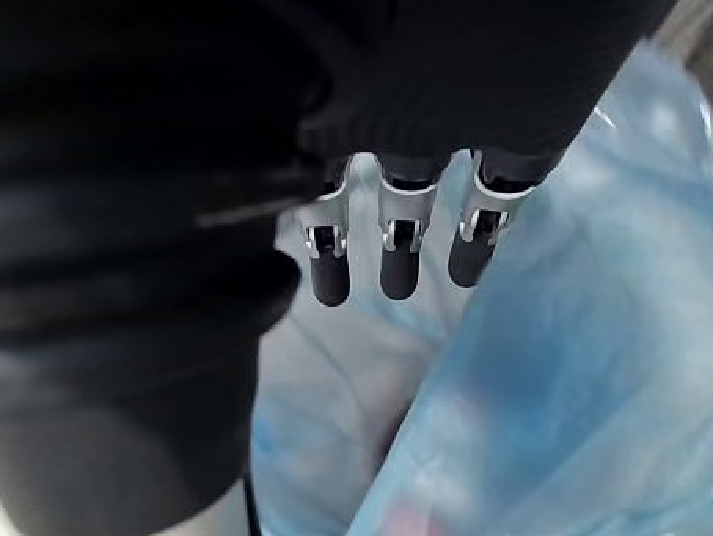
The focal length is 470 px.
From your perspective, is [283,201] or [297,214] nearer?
[283,201]

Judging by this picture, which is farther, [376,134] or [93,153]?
[376,134]

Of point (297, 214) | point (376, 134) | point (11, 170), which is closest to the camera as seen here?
point (11, 170)

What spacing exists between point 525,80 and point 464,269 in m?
0.11

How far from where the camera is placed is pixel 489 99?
6.9 cm

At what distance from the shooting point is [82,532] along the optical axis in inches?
2.32

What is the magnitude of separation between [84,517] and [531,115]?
83 millimetres

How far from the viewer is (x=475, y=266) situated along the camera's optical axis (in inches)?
6.55

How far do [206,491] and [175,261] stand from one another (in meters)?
0.03

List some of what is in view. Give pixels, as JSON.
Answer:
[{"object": "blue bag", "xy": [638, 337]}]

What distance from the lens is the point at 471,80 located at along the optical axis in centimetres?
6.5

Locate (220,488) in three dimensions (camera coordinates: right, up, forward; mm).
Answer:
(-19, -30, 63)

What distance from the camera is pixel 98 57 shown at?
0.04m

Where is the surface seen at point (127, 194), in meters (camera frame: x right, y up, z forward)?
(-0.022, 0.007, 0.047)

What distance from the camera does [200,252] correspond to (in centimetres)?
5.4

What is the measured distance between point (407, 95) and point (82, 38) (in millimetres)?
37

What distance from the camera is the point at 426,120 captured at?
71 millimetres

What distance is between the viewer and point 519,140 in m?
0.08
